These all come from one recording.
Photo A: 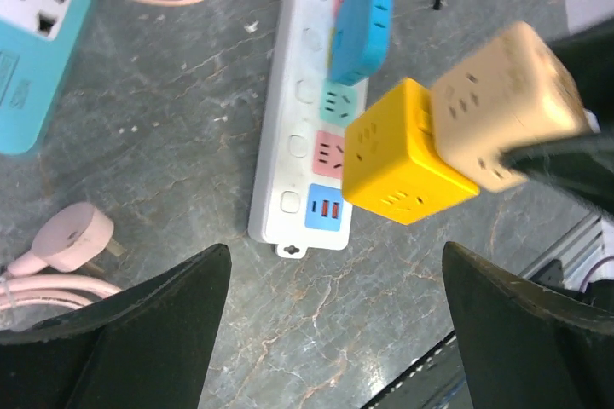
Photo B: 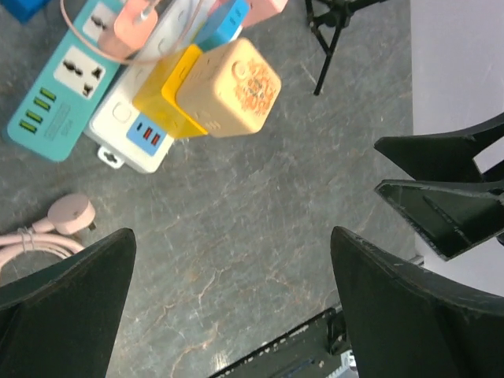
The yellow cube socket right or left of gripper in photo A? right
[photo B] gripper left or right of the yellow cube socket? right
